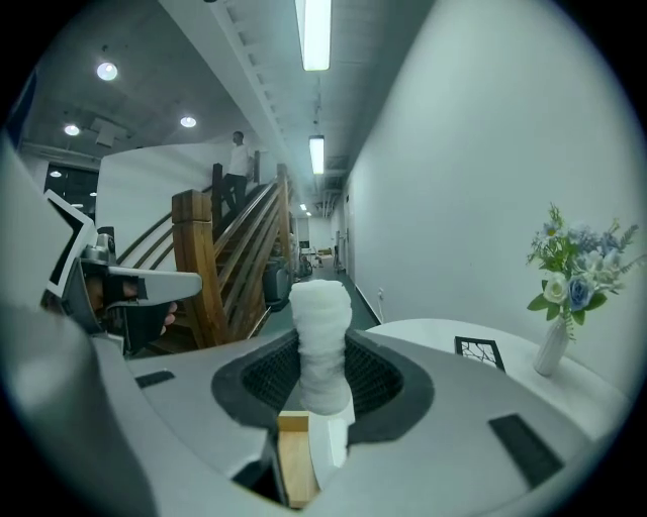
> Guess how far the small white wrapped cylinder at 320,343 is from the lens.
~9 cm
> Guess how far the surface at 296,273 is from the lens.
~331 cm
> Guess how far the surface at 379,308 is from the lens.
~152 cm
> Guess how far the surface at 321,175 is from the lens.
~309 cm
> Guess how far the surface at 203,177 is from the lens.
~214 cm
> Guess how far the surface at 223,335 is from the lens.
~74 cm
